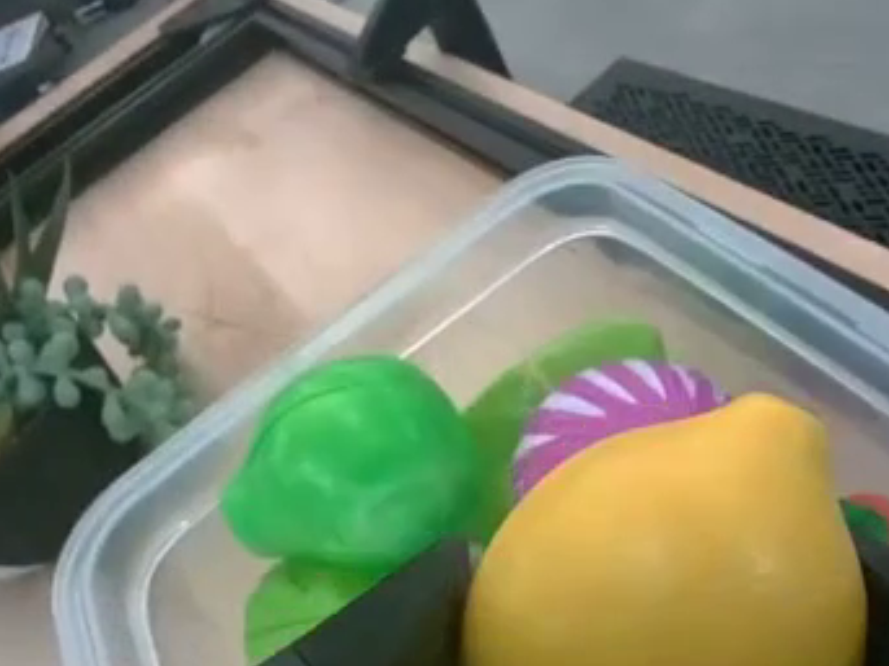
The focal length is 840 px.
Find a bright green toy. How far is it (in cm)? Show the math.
Position in the image: (348, 493)
Edge pixels: (347, 361), (347, 568)
Apparent size = 568 - 361 = 207 px
Actual size: about 4.5 cm
Distance = focal length * actual size / apparent size = 840 * 4.5 / 207 = 18.3 cm
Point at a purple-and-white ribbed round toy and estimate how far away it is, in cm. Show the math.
Position in the image: (625, 395)
Edge pixels: (516, 451), (692, 370)
Apparent size = sqrt((692 - 516)^2 + (451 - 370)^2) = 194 px
Actual size: about 4.0 cm
Distance = focal length * actual size / apparent size = 840 * 4.0 / 194 = 17.3 cm
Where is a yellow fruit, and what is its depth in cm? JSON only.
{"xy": [664, 633], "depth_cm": 7.5}
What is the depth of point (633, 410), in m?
0.16
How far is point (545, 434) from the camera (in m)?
0.17
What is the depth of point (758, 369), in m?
0.24
